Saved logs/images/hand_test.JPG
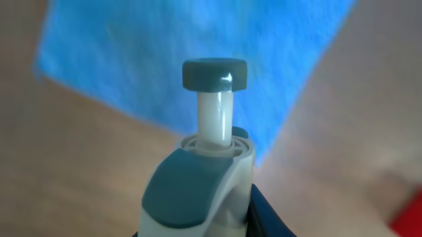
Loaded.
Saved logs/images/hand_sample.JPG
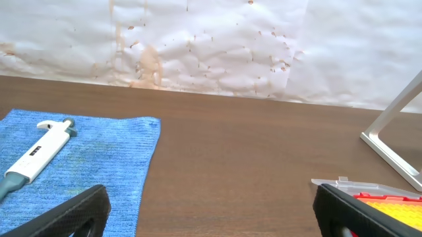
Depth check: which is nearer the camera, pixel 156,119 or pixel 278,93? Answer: Pixel 156,119, it seems.
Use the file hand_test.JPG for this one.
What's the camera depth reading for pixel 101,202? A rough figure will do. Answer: Estimated at 0.28 m.
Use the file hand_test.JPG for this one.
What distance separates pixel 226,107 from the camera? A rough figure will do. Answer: That's 0.08 m.
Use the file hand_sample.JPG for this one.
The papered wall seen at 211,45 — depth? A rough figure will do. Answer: 0.56 m.
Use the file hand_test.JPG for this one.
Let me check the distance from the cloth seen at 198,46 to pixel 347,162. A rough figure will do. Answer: Around 0.27 m, point to point.
